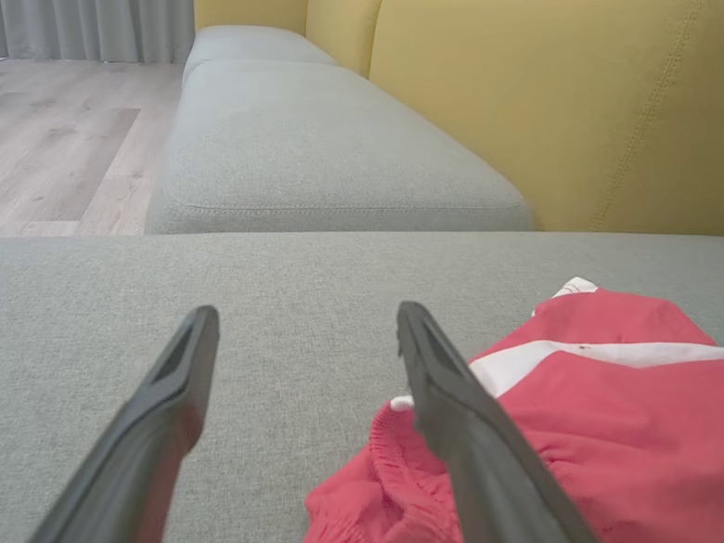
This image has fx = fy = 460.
### How far does the camera sit from the spot at pixel [651, 320]?
approx. 31.0 cm

### What's the z-distance of the spot at pixel [570, 247] from the camera?
approx. 48.2 cm

### distance camera the spot at pixel [50, 102]
approx. 208.0 cm

### Compare the depth of the spot at pixel [34, 132] and the spot at pixel [532, 34]; which is closer to the camera?
the spot at pixel [532, 34]

### What depth would a depth sensor at the camera report for the spot at pixel [33, 164]?
approx. 141.0 cm

### 33 cm: is the spot at pixel [596, 500] farther than that from the camera?
no

